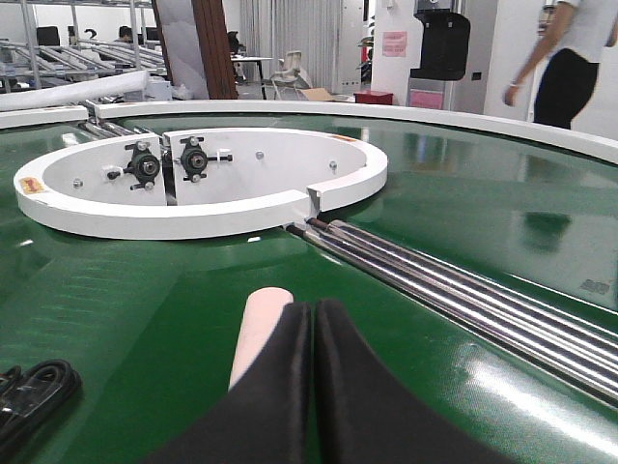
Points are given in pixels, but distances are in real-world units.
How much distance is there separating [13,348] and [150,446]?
17.8 centimetres

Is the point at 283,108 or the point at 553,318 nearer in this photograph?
the point at 553,318

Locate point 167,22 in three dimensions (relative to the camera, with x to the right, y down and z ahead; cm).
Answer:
(-64.3, -87.3, 215.9)

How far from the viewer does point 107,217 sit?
601 millimetres

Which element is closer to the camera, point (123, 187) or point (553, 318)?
point (553, 318)

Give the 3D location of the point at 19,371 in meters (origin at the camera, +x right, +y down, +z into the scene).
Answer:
(-0.208, 0.111, 0.344)

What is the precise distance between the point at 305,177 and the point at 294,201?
451mm

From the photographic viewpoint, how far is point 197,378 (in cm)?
37.5

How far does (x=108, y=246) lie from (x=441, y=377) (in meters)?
0.425

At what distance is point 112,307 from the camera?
0.469 m

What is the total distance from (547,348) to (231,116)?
134.6 cm

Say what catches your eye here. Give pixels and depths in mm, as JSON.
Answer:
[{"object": "broom", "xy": [260, 333], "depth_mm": 331}]

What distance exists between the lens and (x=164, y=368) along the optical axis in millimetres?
386

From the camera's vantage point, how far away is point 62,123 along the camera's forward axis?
55.70 inches

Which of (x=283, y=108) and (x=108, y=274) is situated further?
(x=283, y=108)

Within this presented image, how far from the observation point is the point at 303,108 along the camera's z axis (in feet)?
5.498

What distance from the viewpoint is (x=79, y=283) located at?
51.2cm

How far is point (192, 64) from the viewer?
208.2 cm
